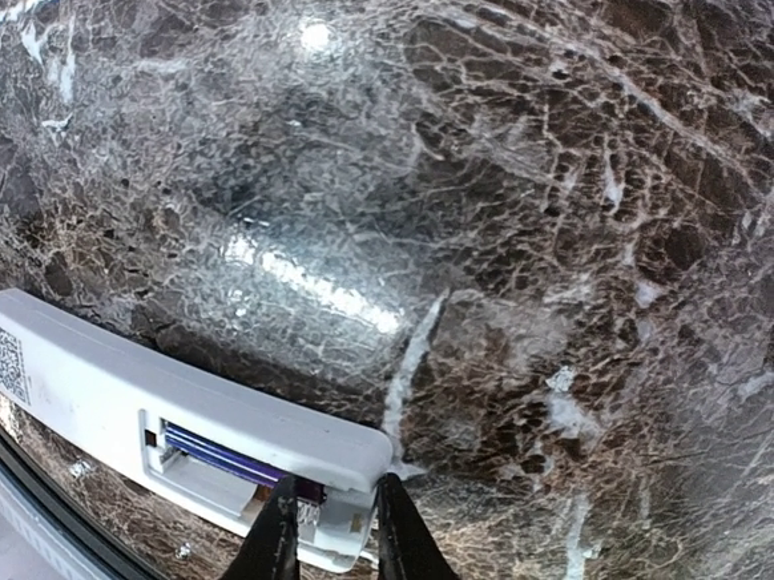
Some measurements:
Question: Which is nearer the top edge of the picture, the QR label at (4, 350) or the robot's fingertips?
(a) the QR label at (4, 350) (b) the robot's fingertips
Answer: a

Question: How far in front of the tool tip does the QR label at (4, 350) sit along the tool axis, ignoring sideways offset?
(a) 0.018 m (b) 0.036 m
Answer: b

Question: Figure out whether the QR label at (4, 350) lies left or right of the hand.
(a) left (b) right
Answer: a

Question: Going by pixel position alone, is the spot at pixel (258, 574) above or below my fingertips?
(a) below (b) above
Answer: a

